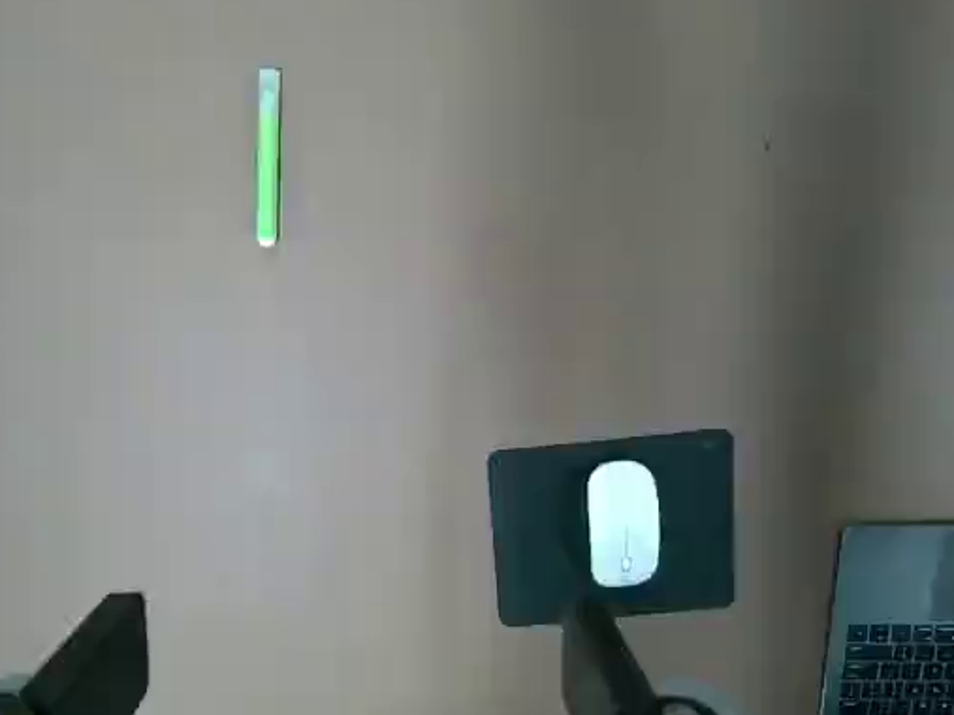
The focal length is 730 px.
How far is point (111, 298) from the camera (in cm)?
59.1
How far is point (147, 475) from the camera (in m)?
0.62
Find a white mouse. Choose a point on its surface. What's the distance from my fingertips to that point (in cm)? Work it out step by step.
Where the fingertips would meet: at (359, 608), depth ≈ 15.6 cm
White mouse: at (623, 492), depth ≈ 60.0 cm
Ahead = object depth − fingertip depth = 60.0 − 15.6 = 44.4 cm
Right of the fingertips ≈ 19.3 cm
Down from the fingertips ≈ 4.8 cm
Distance = √(ahead² + right² + down²) = √(44.4² + 19.3² + 4.8²) = 48.7 cm
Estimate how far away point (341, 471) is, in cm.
61.7
